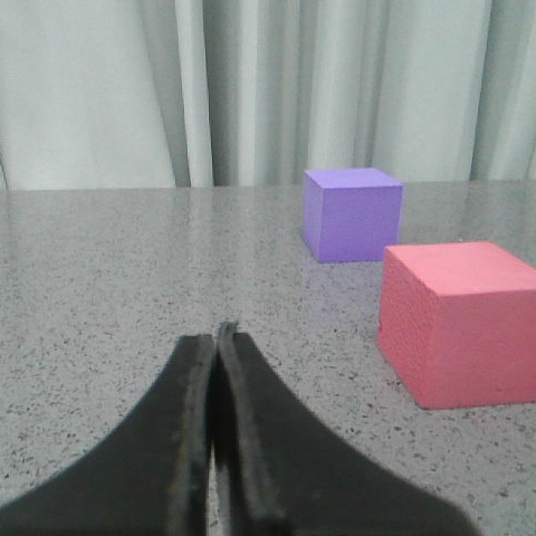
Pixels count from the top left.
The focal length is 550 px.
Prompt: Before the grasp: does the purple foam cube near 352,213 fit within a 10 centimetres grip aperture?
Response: yes

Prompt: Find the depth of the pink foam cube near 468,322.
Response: 24.1 centimetres

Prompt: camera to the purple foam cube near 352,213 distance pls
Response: 41.2 centimetres

